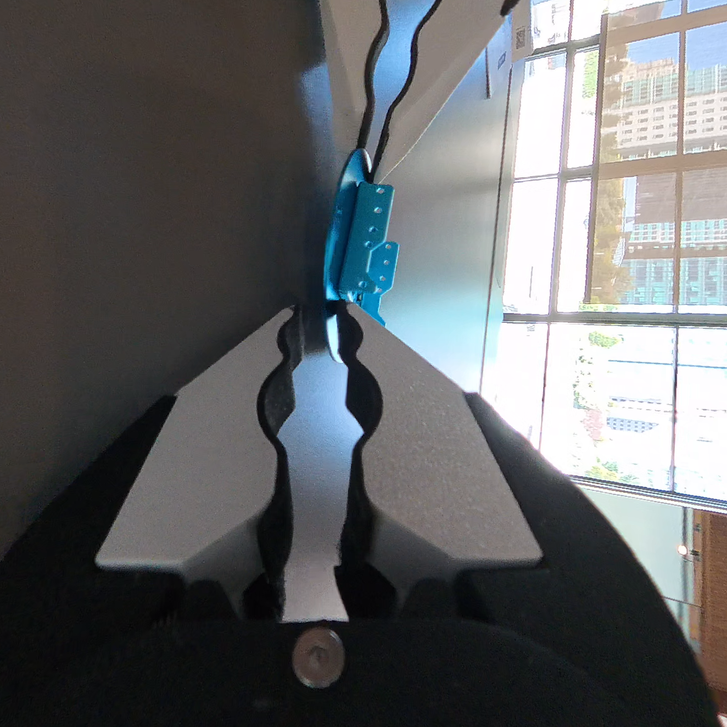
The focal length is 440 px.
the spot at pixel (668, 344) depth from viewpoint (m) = 3.305
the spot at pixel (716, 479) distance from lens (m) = 3.079
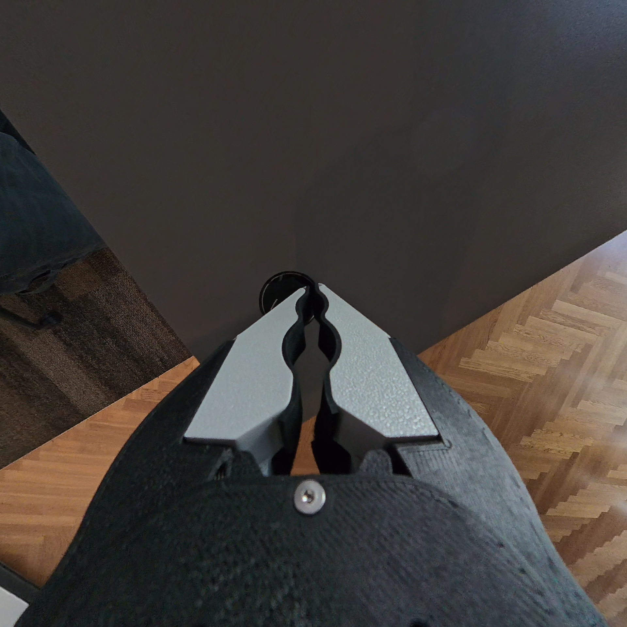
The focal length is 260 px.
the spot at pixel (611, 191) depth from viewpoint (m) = 0.172
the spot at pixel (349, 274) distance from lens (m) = 0.162
